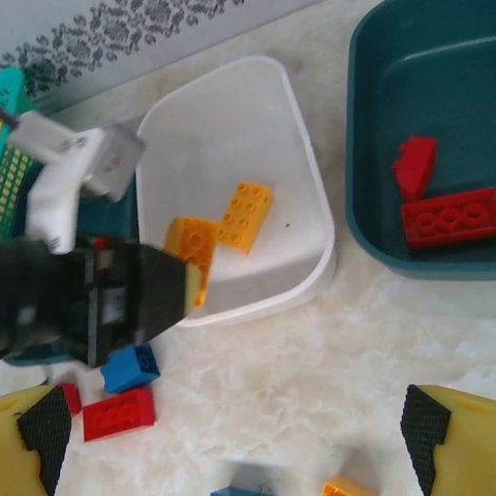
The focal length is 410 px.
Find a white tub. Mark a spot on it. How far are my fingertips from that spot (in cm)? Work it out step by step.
Where the fingertips would meet: at (237, 406), depth ≈ 9.3 cm
White tub: at (317, 279), depth ≈ 28.5 cm
Forward = object depth - fingertip depth = 28.5 - 9.3 = 19.2 cm
Right of the fingertips ≈ 5.7 cm
Down from the fingertips ≈ -1.6 cm
Distance = √(forward² + right² + down²) = √(19.2² + 5.7² + (-1.6)²) = 20.1 cm
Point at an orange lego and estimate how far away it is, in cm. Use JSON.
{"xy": [191, 246], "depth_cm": 28.2}
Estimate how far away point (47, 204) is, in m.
0.215
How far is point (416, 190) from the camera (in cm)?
30.8
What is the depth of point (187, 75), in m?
0.511
